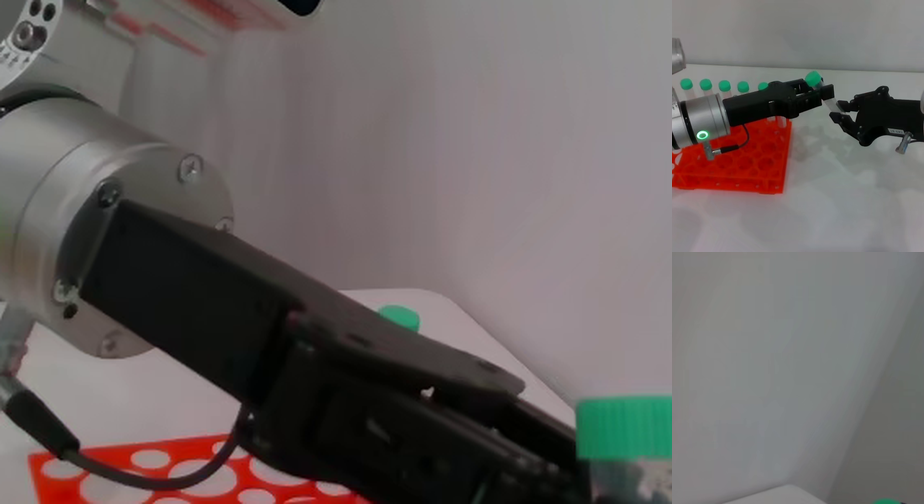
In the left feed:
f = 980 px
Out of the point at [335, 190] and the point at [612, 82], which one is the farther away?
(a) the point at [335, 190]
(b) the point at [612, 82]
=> (a) the point at [335, 190]
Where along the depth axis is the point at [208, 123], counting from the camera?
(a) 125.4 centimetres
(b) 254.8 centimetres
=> (a) 125.4 centimetres
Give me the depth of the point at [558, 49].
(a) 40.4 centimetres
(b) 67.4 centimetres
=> (b) 67.4 centimetres
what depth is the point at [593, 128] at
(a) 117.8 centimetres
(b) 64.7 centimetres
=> (b) 64.7 centimetres
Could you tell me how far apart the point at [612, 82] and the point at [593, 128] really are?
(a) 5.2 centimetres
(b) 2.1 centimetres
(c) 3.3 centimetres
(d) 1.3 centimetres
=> (c) 3.3 centimetres
